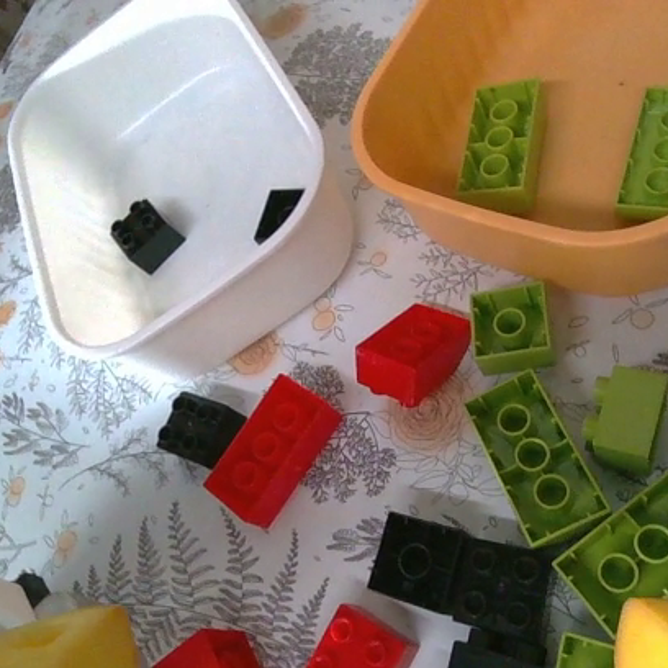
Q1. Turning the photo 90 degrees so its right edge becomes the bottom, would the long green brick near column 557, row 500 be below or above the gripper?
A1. Below

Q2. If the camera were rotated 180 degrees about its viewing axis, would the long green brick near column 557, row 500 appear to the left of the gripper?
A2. Yes

